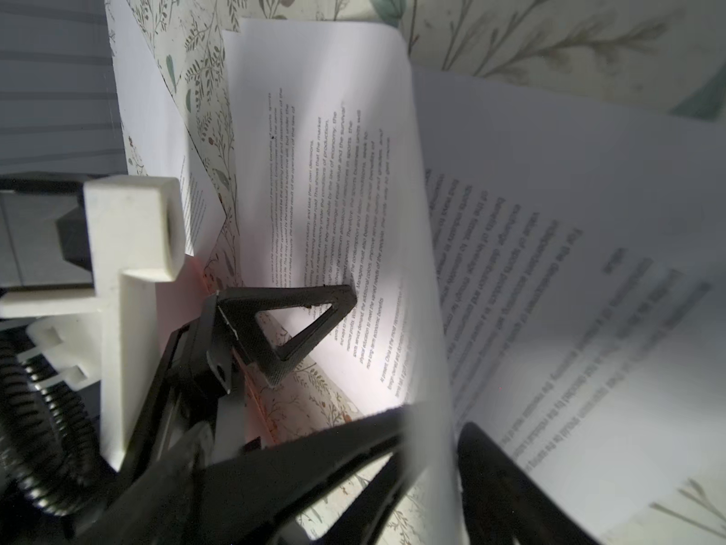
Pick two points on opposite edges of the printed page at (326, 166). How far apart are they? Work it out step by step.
Real span ≈ 23.2 cm
Opposite edges: (309, 23), (354, 402)
Span in pixels = √((354 − 309)² + (402 − 23)²) = 382 px
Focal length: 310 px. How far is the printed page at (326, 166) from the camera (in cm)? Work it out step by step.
Distance = focal length × real span ÷ span in pixels = 310 × 23.2 ÷ 382 = 18.8 cm
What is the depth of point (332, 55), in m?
0.152
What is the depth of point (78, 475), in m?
0.114
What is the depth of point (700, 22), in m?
0.071
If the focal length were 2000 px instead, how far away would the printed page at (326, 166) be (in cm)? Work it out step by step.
Distance = focal length × real span ÷ span in pixels = 2000 × 23.2 ÷ 382 = 121.5 cm
